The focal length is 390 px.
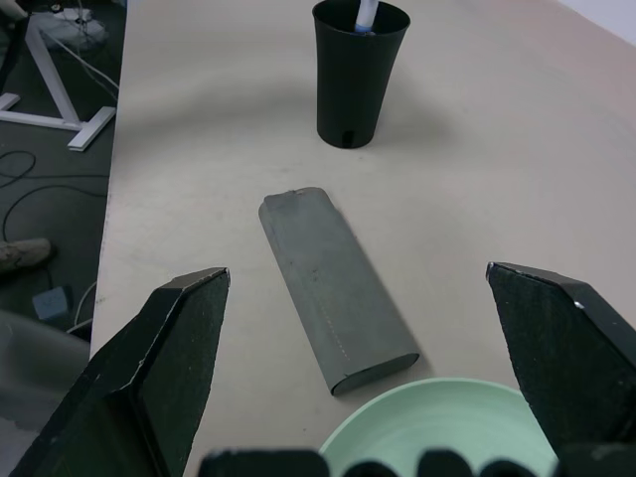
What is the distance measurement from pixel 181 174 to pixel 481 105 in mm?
320

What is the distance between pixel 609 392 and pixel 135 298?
24.7cm

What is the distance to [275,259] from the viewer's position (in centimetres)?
27.4

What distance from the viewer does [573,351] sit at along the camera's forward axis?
0.071 m

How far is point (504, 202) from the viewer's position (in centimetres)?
32.5

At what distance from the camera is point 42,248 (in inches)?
42.70

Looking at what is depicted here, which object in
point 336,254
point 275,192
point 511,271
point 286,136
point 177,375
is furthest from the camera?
point 286,136

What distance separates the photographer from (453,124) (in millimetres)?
395

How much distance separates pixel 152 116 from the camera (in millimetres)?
374

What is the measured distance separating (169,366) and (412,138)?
1.148 ft

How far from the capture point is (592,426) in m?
0.066

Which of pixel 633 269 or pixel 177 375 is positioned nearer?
pixel 177 375

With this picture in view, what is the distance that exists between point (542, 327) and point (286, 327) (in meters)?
0.177

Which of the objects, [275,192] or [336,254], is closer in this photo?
[336,254]

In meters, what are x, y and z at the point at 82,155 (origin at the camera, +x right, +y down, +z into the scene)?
(-0.828, -0.296, 1.402)

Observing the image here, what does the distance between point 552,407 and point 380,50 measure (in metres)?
0.268

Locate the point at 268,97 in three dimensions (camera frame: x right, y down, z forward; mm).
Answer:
(-45, -145, 407)

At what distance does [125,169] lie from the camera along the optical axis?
325 millimetres

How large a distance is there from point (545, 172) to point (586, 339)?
1.112 ft

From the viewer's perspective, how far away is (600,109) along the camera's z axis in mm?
432

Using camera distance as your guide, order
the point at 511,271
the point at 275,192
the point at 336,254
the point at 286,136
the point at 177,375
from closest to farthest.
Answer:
the point at 177,375 < the point at 511,271 < the point at 336,254 < the point at 275,192 < the point at 286,136

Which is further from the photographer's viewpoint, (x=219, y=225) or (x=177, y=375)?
(x=219, y=225)

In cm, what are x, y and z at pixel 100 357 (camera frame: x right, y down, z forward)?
(-3.4, 1.9, 6.3)
